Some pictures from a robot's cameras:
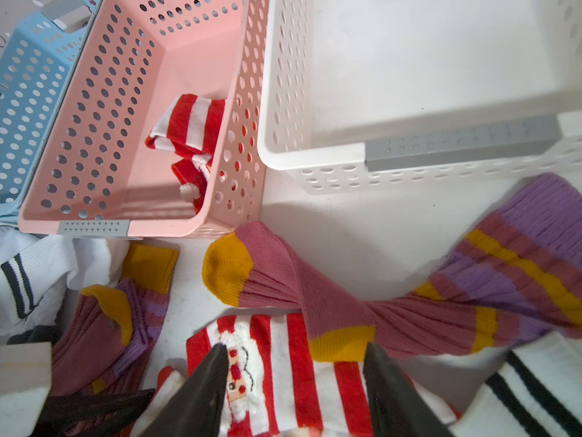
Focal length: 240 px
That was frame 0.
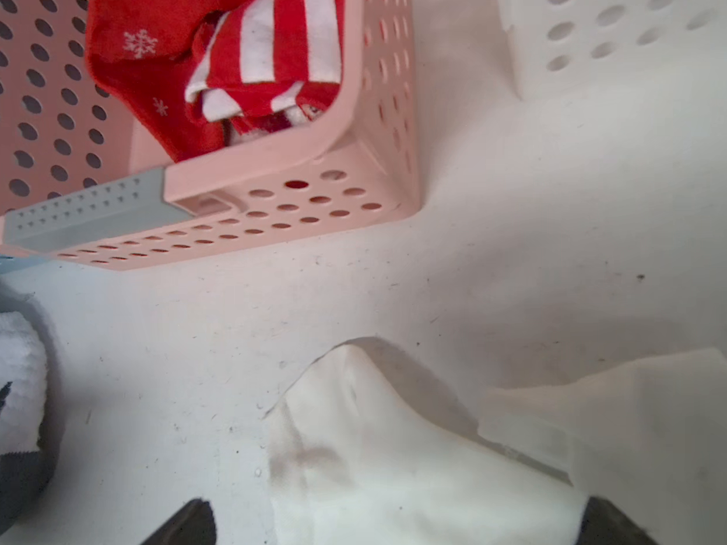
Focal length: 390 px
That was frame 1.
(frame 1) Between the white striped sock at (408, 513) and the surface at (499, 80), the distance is 17.7 cm.
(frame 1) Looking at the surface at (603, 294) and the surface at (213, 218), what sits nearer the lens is the surface at (603, 294).
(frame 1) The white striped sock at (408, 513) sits 15.2 cm from the camera.
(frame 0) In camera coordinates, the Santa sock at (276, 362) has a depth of 17.6 cm.
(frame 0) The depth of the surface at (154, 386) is 22.6 cm.
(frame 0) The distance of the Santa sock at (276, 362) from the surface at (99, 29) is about 38.2 cm.
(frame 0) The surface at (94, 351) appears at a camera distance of 23.2 cm.
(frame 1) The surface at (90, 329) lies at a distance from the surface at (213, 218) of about 15.3 cm.
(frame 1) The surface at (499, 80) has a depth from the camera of 17.6 cm.
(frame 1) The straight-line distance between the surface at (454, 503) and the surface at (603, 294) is 9.4 cm.
